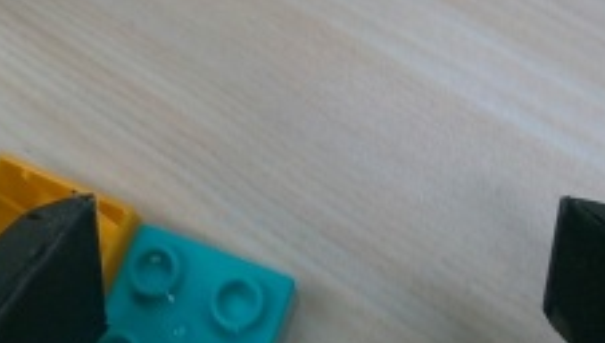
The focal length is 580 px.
Q1. Depth reading at the point at (148, 196)?
A1. ~5.2 in

Q2. I'd like the distance from the camera to the point at (191, 156).
A2. ~5.3 in

Q3. Depth reading at the point at (526, 164)?
A3. ~5.1 in

Q4. Please report the distance between the lens and the point at (520, 1).
A4. ~5.7 in

Q5. depth of the point at (453, 237)
A5. ~4.9 in

Q6. How far off is the point at (459, 44) from whoever took this picture?
A6. ~5.6 in

Q7. Guess how far the point at (435, 280) is from the lens.
A7. ~4.8 in

